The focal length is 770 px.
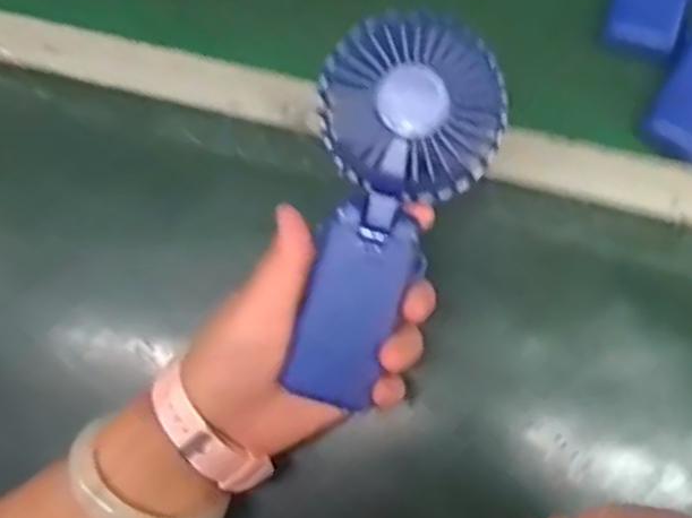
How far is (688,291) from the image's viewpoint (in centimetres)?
40.1

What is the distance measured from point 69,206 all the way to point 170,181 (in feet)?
0.20

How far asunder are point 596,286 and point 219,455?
0.21 meters

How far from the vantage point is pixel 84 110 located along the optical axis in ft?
1.51

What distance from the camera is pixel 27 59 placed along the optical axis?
47.5 cm

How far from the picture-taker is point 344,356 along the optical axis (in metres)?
0.36

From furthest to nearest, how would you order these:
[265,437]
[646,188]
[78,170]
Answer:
[78,170], [646,188], [265,437]

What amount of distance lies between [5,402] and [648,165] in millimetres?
387

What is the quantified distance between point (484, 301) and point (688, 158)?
14.5 centimetres

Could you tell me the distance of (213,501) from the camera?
1.247ft

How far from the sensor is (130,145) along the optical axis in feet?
1.49

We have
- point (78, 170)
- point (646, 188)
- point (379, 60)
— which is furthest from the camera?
point (78, 170)

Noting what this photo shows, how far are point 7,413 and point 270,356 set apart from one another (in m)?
0.19

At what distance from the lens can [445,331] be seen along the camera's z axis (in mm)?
418

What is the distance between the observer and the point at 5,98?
465mm

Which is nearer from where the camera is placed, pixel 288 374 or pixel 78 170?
pixel 288 374

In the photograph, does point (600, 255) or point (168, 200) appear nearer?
point (600, 255)

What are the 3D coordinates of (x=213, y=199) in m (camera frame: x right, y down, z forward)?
(-0.073, -0.034, 0.452)

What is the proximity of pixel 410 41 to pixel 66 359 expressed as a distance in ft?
0.92

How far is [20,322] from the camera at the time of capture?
1.573ft

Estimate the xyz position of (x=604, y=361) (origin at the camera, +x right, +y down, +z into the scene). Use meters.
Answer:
(0.139, 0.055, 0.401)

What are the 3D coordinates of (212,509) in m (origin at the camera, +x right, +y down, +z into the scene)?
(-0.060, 0.117, 0.380)

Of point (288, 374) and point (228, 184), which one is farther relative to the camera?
point (228, 184)
